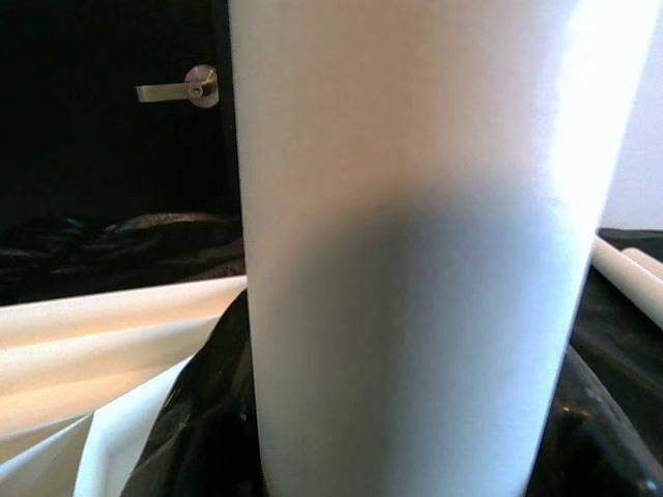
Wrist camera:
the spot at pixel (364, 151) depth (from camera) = 4.6 cm.
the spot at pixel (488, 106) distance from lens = 4.3 cm.
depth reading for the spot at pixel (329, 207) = 5.0 cm.
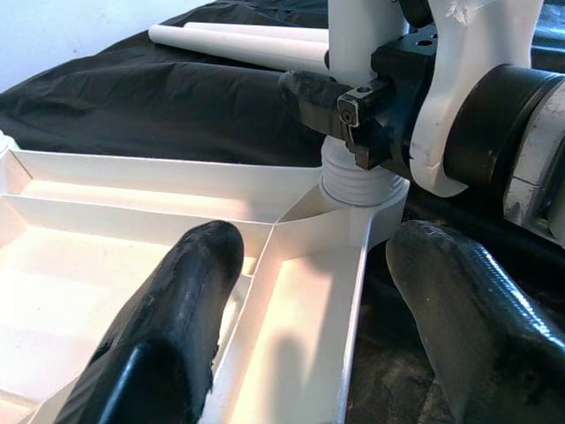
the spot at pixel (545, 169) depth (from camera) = 10.6 cm.
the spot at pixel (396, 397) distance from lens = 15.3 cm.
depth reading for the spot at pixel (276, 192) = 23.9 cm.
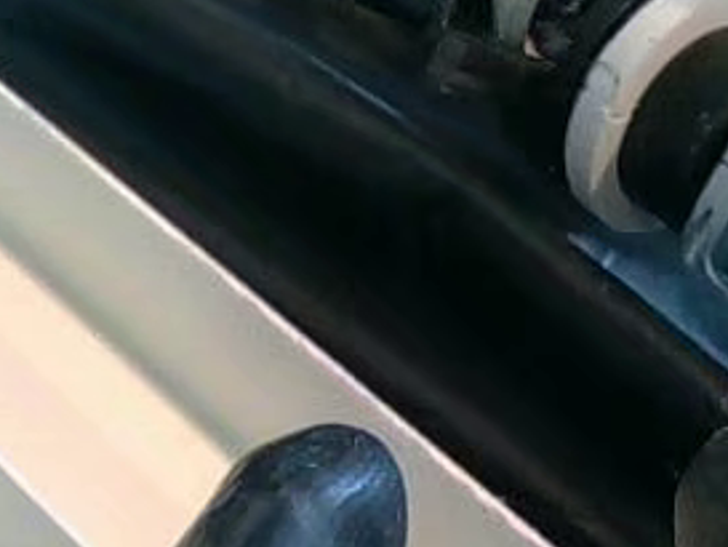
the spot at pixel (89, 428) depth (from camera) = 19.4 cm.
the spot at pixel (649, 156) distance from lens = 24.4 cm.
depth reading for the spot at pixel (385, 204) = 23.6 cm.
